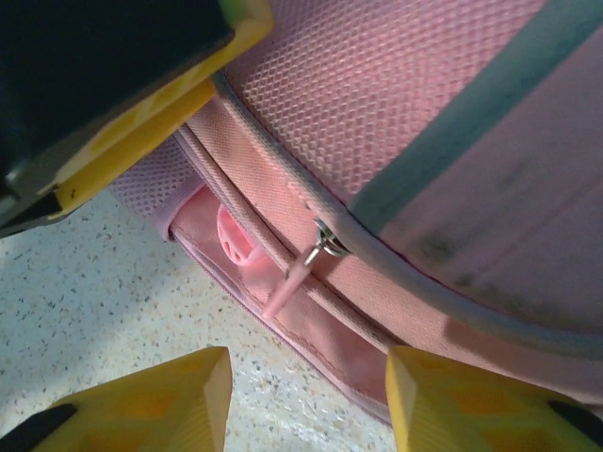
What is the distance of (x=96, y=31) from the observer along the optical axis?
44mm

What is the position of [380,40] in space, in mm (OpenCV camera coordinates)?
(16, -38, 74)

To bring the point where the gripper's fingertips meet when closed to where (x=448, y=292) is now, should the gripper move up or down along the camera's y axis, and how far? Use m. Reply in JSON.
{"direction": "up", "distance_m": 0.022}

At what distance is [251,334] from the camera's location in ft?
0.637

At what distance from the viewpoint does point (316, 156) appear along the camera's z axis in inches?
3.20

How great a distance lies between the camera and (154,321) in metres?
0.208

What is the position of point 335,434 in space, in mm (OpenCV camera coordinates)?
(16, 99, 177)

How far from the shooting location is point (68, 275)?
0.227m

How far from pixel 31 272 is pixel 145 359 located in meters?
0.100

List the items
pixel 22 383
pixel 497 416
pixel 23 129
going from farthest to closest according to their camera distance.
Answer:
1. pixel 22 383
2. pixel 497 416
3. pixel 23 129

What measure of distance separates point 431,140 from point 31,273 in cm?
26.1

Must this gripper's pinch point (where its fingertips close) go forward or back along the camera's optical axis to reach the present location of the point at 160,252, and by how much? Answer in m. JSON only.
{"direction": "forward", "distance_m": 0.120}

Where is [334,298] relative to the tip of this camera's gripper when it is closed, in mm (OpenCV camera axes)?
(9, -13, 21)

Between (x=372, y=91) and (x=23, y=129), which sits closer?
(x=23, y=129)

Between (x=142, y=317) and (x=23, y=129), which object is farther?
(x=142, y=317)

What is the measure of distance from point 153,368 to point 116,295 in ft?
0.521

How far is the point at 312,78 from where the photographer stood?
0.265 feet

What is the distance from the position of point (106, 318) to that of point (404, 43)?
21.7 centimetres

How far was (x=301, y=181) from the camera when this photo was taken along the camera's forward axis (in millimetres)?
83

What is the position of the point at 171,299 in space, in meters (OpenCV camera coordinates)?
(-0.074, 0.040, 0.208)

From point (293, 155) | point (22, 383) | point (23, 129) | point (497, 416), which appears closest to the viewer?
point (23, 129)

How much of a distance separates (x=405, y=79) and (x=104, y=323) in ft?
0.710

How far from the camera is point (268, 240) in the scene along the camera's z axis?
0.116 m

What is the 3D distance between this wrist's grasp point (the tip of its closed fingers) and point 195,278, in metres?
0.129

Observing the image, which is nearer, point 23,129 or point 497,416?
point 23,129

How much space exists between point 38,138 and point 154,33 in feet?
0.067

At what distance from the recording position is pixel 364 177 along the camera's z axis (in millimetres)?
76
